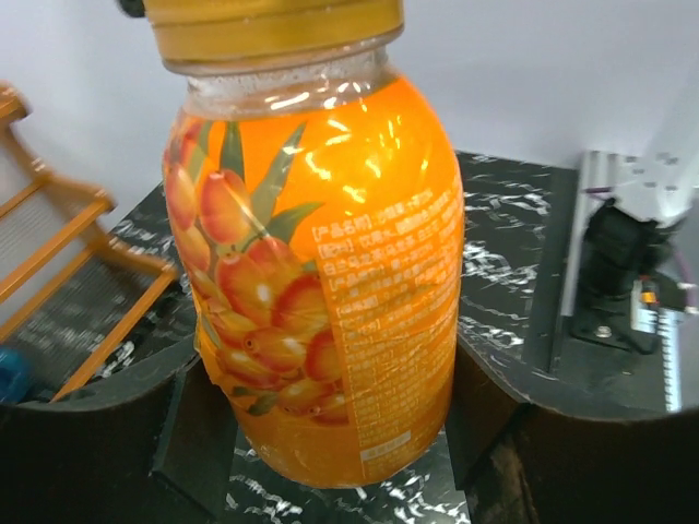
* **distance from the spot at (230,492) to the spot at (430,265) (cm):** 47.0
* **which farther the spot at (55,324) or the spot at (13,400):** spot at (55,324)
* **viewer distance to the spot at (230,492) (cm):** 45.6
